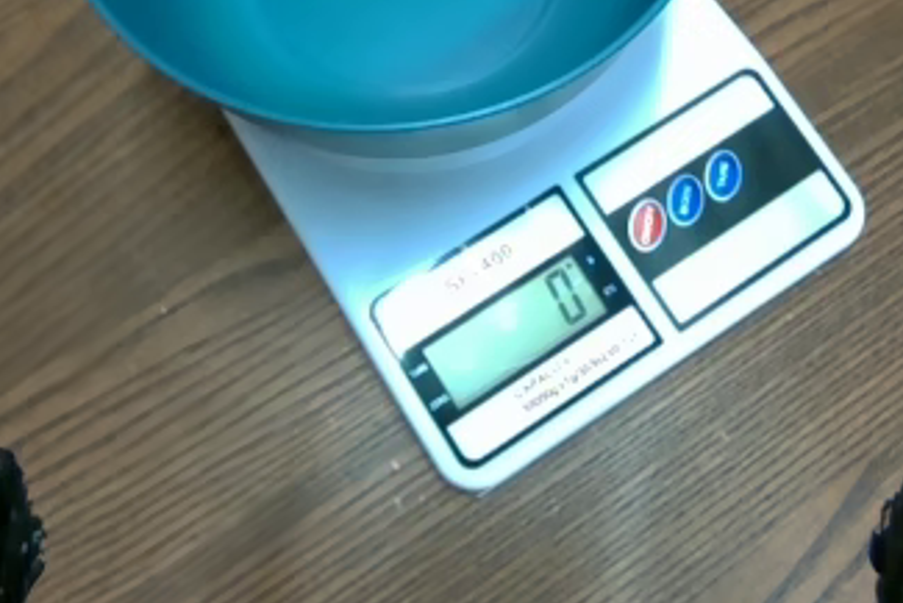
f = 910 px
| true width of the display | 20 mm. |
| the display len | 51 mm. |
| the display depth | 263 mm. |
